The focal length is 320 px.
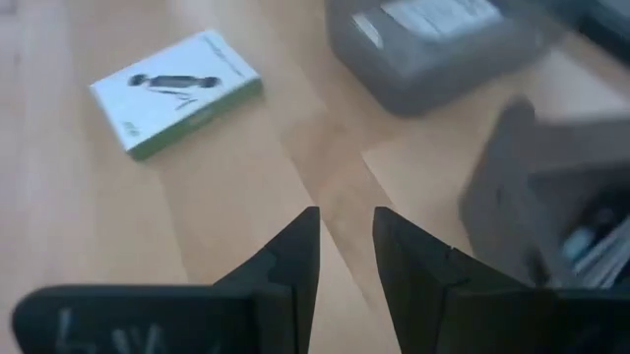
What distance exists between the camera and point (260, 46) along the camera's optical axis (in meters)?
0.30

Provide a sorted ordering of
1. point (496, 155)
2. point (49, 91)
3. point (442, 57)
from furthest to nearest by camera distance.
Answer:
point (49, 91) > point (442, 57) > point (496, 155)

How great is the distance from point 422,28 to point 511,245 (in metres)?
0.20

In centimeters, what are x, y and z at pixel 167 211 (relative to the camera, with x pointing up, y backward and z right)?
(-2.4, -22.1, -10.1)

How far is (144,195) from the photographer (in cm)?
22.8

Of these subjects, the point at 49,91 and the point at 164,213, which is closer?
the point at 164,213

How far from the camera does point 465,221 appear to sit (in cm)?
20.9

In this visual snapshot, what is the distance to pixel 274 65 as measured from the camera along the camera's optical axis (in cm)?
28.9

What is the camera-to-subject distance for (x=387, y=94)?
0.25m

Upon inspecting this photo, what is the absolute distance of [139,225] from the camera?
21.6cm

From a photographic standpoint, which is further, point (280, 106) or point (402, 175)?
point (280, 106)

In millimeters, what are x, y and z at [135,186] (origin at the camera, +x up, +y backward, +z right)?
(-6, -232, -130)

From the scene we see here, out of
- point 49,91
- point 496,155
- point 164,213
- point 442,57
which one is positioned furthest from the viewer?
point 49,91

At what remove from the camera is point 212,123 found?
25.8cm

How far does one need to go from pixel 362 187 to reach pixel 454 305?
16.8 centimetres

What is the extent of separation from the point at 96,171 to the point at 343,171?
184 mm

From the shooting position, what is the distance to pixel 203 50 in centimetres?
27.6

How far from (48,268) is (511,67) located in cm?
38.2

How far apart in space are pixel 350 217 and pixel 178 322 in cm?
18.3

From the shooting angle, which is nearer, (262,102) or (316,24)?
(262,102)

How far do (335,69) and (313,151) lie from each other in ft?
0.29

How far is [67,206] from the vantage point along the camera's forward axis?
0.740ft

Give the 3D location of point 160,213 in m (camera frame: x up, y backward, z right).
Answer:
(-0.025, -0.220, -0.105)
